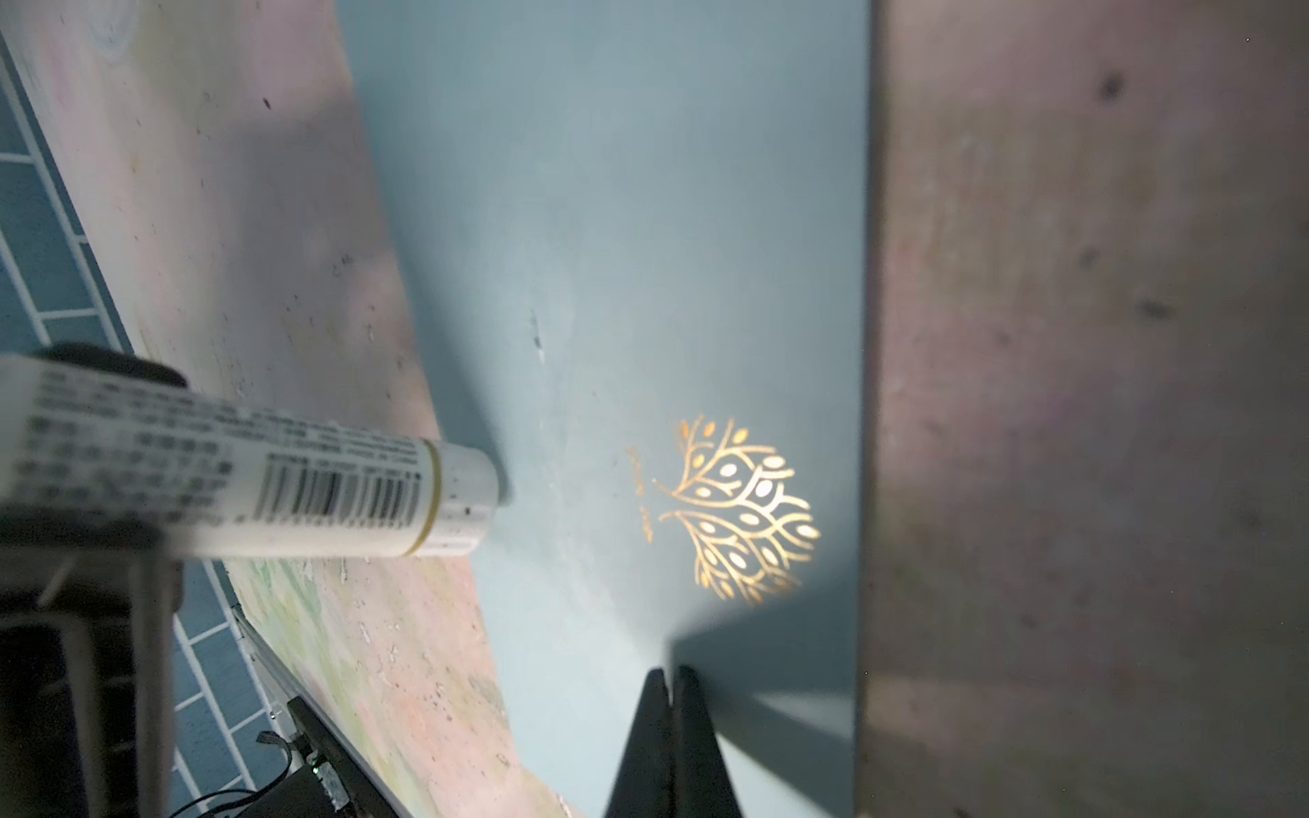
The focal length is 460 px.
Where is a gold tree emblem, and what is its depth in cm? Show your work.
Pixel: (752, 529)
Edges: (682, 422), (784, 592)
Size in pixels = sqrt((784 - 682)^2 + (592 - 422)^2) = 198 px
Real size ≈ 3.1 cm
Depth = focal length * real size / size in pixels = 460 * 3.1 / 198 = 7.2 cm
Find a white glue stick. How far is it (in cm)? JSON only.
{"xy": [256, 484], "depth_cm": 7.3}
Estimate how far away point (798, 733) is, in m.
0.082
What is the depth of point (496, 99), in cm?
7.9
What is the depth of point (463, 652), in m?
0.167
